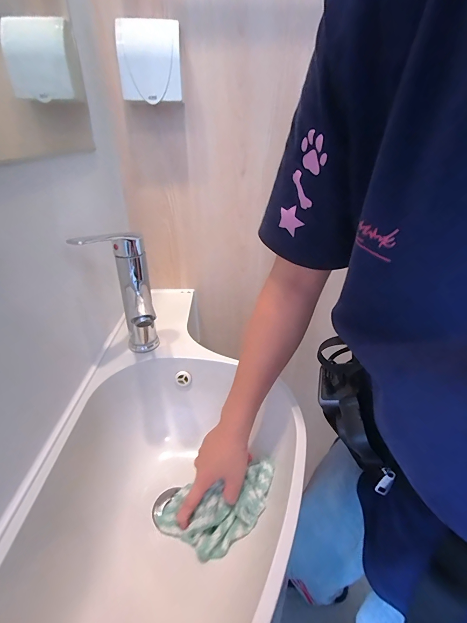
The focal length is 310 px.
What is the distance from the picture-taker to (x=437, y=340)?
0.556 feet

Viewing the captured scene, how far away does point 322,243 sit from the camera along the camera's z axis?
0.281 metres

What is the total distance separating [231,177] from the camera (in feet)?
1.983

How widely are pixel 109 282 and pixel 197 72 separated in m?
0.383

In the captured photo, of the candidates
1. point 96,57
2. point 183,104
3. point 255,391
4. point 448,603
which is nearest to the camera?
point 448,603

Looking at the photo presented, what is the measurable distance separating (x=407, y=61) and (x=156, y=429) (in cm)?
50.2

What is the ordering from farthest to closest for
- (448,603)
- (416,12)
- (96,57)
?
(96,57), (448,603), (416,12)

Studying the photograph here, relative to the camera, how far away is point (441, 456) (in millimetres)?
163

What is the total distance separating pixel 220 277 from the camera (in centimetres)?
70.5

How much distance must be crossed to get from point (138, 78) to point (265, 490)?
632 mm

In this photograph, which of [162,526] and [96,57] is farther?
[96,57]

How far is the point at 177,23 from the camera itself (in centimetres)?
47.6

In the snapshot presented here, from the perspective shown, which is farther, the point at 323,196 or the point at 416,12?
the point at 323,196

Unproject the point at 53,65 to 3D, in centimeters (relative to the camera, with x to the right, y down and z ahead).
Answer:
(-28.5, -38.9, 48.4)

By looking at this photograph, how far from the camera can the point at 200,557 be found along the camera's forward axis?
0.373m

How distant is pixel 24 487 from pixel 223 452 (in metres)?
0.212

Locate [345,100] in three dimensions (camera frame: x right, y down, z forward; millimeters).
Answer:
(72, -134, 196)

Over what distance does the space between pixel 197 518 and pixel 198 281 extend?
0.460 m

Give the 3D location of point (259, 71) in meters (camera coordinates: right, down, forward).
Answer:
(0.045, -0.413, 0.526)

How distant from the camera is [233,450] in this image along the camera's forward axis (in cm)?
38.5

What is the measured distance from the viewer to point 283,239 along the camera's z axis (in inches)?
11.86

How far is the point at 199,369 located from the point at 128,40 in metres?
0.523

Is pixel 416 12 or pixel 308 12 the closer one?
pixel 416 12
